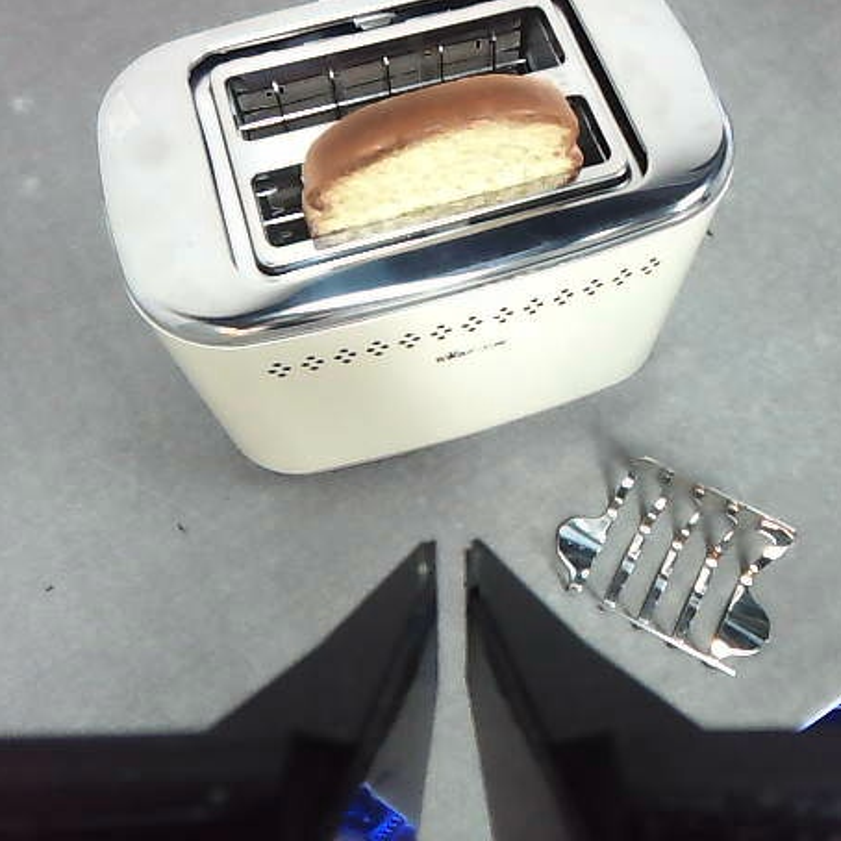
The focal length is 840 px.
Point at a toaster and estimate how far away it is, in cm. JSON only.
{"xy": [393, 339], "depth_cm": 32.6}
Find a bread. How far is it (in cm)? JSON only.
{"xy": [439, 150], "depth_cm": 29.3}
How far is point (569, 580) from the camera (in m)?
0.44
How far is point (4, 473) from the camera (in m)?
0.48
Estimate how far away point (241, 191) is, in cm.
31.7
